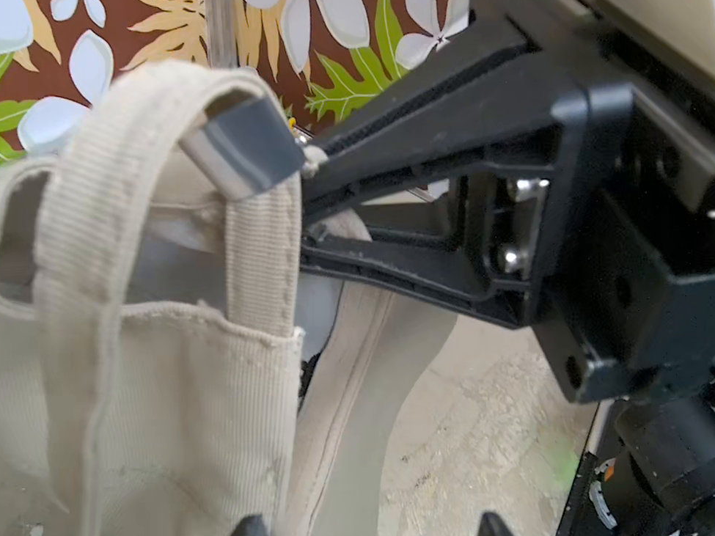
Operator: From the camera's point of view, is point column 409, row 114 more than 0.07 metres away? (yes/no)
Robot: yes
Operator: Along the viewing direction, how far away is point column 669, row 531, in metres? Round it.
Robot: Around 0.38 metres.
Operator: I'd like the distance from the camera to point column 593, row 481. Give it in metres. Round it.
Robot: Maybe 0.42 metres.
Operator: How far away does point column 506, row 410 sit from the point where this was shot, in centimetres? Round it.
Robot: It's roughly 47 centimetres from the lens.
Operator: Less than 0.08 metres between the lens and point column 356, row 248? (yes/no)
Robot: no
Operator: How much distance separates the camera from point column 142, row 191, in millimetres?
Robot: The camera is 85 millimetres from point column 142, row 191.
